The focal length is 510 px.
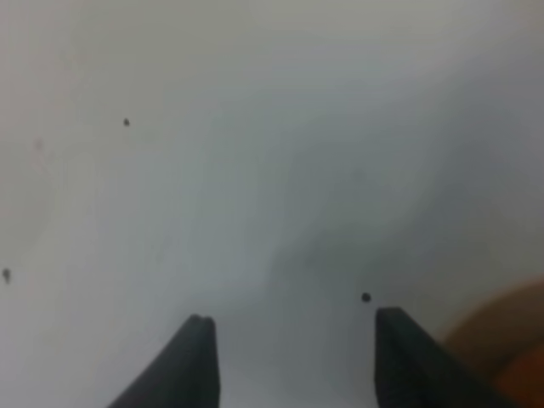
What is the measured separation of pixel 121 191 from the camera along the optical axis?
0.179m

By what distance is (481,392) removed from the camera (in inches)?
3.18

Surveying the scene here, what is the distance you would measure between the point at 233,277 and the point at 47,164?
0.253 ft

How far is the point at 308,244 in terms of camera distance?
17.3 centimetres

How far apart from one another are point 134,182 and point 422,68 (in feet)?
0.349

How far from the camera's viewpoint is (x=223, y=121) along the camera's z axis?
17.9 centimetres

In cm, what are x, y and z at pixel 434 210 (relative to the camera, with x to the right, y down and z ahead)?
(5.5, 0.1, 17.1)

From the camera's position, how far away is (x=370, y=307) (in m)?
0.170

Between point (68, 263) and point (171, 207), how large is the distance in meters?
0.041

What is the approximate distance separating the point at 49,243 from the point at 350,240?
10.4cm

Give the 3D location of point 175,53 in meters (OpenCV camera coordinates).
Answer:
(-0.034, -0.055, 0.182)

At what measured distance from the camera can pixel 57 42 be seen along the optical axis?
0.186 metres

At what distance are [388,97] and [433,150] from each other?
0.077 feet

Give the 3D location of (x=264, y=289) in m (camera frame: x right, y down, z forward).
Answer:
(-0.002, 0.028, 0.173)

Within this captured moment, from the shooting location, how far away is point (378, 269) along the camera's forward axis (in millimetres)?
171

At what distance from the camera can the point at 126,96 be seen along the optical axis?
0.598 ft

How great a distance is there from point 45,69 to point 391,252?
0.451 ft

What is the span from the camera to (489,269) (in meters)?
0.167
